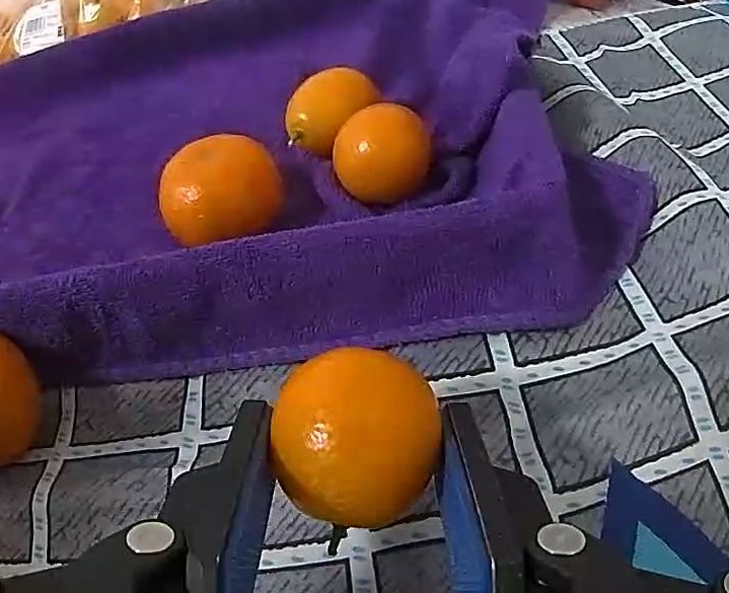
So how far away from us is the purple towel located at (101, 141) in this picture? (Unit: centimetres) 27.5 centimeters
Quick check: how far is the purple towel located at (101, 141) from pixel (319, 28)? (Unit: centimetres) 12.3 centimeters
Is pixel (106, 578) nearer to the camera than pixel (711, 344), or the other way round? pixel (106, 578)
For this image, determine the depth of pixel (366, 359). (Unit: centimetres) 11.3 centimeters
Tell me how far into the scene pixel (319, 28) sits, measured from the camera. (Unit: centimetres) 29.6 centimeters
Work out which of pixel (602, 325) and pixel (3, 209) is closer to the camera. pixel (602, 325)
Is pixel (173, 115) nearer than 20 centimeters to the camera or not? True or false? false
